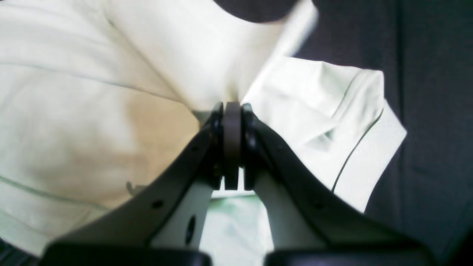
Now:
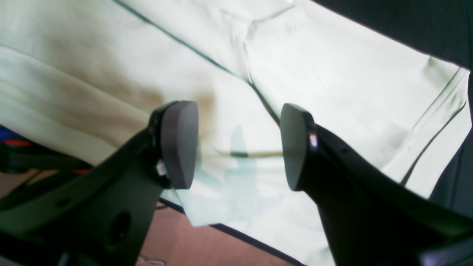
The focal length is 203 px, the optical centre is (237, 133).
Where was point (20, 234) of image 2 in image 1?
on the gripper
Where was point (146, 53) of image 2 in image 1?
[13, 133]
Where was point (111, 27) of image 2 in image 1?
out of view
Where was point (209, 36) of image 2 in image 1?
[67, 102]
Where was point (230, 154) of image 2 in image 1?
hidden
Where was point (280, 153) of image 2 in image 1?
hidden
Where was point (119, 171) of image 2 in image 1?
on the gripper
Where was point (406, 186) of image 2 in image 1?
hidden
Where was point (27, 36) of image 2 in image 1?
out of view
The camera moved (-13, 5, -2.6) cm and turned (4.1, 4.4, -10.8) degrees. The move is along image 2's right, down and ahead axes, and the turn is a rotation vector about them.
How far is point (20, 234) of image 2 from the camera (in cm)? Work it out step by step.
Match in image 1: it moves with the camera, so can't triangulate
Estimated depth ~ 4.0 cm
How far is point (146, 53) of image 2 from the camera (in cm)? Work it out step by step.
Match in image 1: (13, 133)
Lens distortion: too large to triangulate
Estimated depth ~ 19.4 cm
